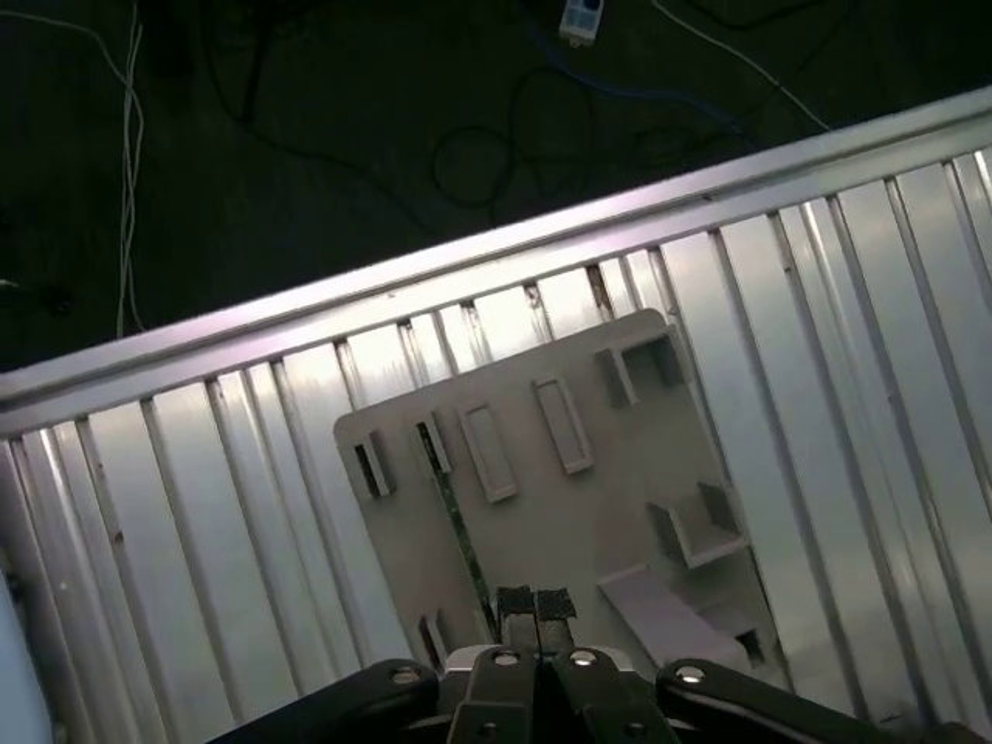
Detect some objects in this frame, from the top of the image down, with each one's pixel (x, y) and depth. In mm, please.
- blue cable: [724, 118], 1246 mm
- black cable: [653, 148], 1235 mm
- black cable: [363, 174], 1208 mm
- gray plastic block: [378, 481], 337 mm
- gray plastic block: [695, 530], 356 mm
- gray plastic block: [732, 622], 331 mm
- gray plastic block: [430, 626], 337 mm
- gray plastic block: [668, 630], 261 mm

